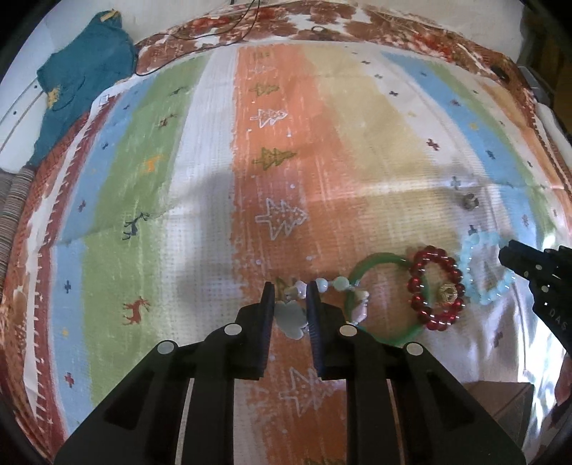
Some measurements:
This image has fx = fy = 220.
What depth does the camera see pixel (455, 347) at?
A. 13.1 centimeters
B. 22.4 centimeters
A.
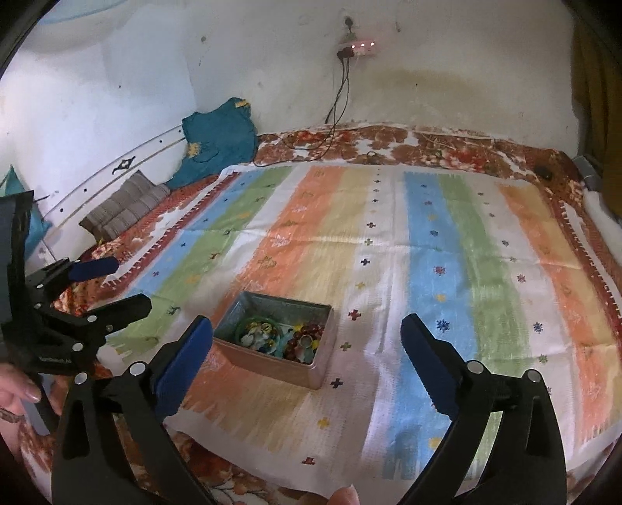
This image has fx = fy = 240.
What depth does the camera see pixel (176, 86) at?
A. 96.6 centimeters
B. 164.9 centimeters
A.
